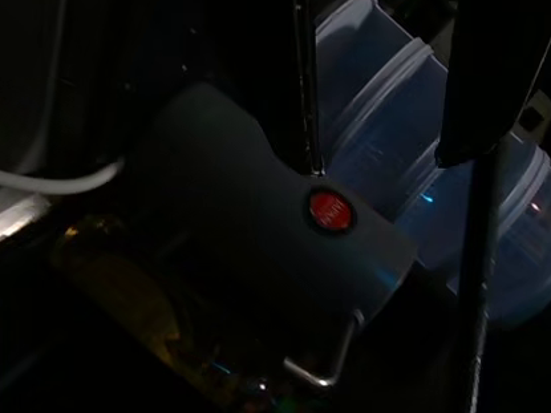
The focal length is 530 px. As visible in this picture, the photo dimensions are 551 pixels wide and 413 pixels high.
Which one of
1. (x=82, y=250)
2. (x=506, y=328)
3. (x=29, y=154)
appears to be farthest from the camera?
(x=506, y=328)

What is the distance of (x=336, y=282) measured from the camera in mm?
418

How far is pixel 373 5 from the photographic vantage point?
2.235ft

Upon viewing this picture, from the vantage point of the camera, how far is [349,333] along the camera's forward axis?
39.2 cm

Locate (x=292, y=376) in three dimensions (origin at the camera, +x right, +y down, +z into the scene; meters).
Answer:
(0.011, 0.104, 0.318)

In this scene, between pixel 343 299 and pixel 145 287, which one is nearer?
pixel 343 299

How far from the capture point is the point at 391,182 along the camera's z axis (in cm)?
60.1

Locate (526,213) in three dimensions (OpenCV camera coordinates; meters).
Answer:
(0.278, 0.007, 0.560)

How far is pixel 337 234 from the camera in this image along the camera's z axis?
1.404 feet

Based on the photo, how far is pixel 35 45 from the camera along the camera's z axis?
35.3 cm

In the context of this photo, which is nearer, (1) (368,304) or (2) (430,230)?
(1) (368,304)

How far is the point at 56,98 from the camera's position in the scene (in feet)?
1.246

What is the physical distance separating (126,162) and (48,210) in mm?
73

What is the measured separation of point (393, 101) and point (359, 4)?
5.20 inches

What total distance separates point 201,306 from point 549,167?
40.3cm

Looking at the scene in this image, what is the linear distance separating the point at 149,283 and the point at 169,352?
0.246 feet

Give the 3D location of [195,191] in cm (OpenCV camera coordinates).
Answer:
(-6.3, -1.1, 43.4)

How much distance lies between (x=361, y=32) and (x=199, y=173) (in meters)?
0.335

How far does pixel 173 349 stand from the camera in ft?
1.579

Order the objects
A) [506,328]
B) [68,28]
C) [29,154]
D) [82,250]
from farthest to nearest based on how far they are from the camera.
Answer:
1. [506,328]
2. [82,250]
3. [29,154]
4. [68,28]

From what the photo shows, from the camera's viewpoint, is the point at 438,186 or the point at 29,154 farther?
the point at 438,186

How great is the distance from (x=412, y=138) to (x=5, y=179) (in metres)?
0.408

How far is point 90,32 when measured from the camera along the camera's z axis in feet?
1.110
